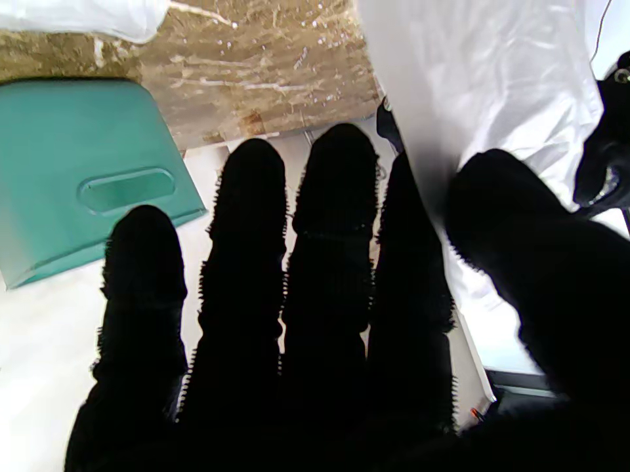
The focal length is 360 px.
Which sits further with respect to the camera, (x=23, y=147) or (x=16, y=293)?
(x=16, y=293)

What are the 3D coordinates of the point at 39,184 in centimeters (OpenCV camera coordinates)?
(-20.9, -3.9, 26.9)

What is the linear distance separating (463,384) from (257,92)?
1150 mm

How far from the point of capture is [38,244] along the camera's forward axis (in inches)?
10.56

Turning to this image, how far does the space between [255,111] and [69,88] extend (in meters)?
0.327

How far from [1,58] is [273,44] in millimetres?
235

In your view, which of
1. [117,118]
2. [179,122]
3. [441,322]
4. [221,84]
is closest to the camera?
[441,322]

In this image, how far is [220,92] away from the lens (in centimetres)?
45.9

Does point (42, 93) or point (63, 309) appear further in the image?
point (63, 309)

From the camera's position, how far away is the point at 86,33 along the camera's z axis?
25.8 cm

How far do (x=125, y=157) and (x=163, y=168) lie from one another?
0.033m

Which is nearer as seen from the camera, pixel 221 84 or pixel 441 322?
pixel 441 322

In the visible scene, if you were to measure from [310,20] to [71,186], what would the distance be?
10.66 inches

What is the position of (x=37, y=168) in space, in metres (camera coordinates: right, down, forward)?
(-0.211, -0.052, 0.269)

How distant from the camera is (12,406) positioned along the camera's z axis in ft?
1.729

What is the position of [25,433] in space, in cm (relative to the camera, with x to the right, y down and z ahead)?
(-43.7, 29.9, 53.3)

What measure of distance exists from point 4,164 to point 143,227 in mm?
261

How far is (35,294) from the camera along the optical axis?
562mm

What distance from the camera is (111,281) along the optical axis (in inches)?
3.86

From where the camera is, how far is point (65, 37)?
25.3 cm

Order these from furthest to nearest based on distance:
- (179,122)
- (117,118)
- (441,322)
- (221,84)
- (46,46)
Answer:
1. (179,122)
2. (221,84)
3. (117,118)
4. (46,46)
5. (441,322)

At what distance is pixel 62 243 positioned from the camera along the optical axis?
26.7cm

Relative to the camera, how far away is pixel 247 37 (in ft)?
1.142
